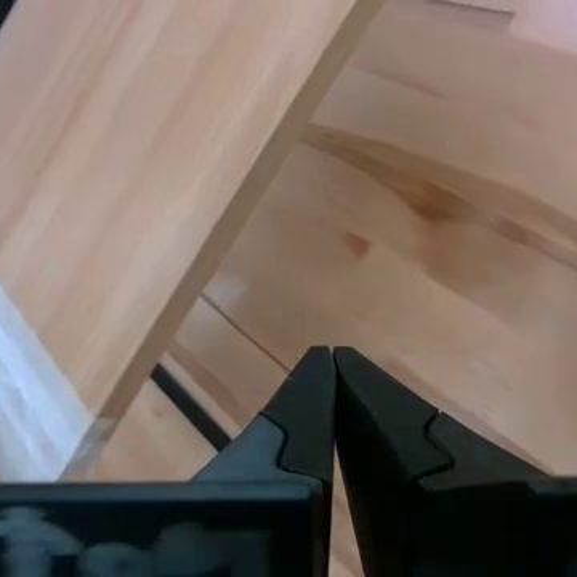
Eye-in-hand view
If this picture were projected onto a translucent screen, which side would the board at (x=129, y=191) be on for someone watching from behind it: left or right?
right
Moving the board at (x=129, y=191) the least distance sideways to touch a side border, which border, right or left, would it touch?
left
